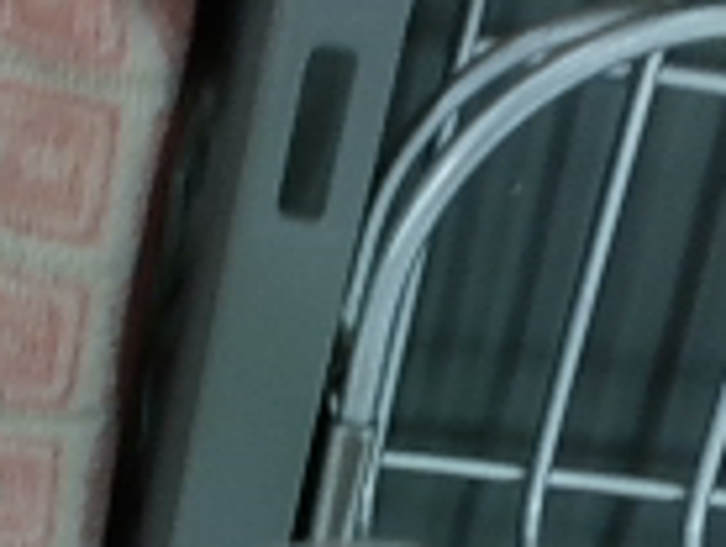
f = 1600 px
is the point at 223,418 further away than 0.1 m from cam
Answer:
yes
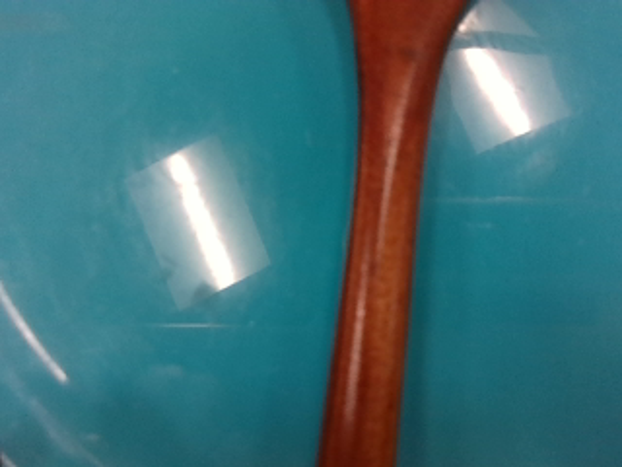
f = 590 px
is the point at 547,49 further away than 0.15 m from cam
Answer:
no
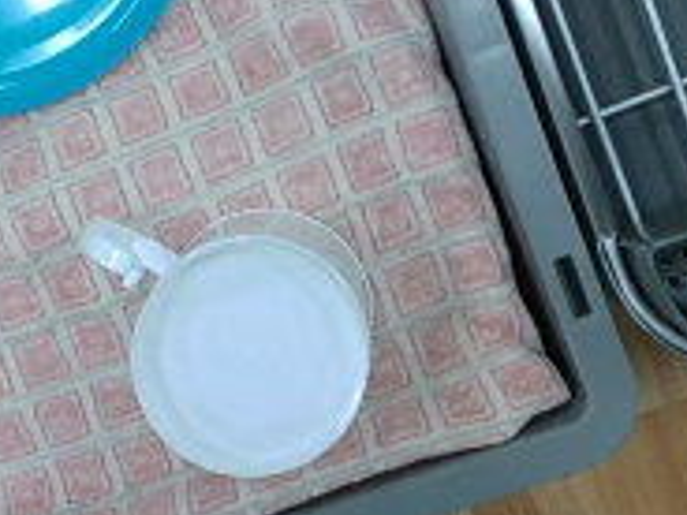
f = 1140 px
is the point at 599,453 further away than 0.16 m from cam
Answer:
yes
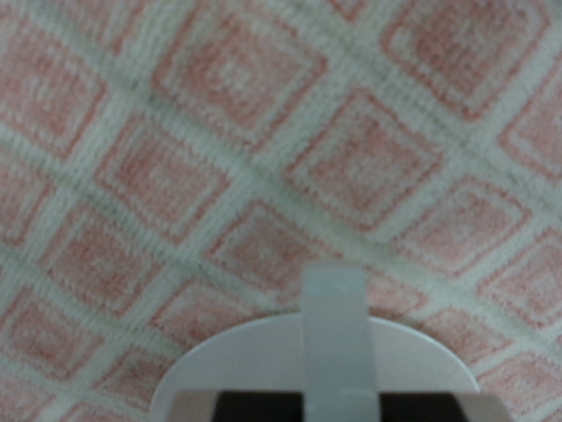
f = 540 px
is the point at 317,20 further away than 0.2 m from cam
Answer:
no
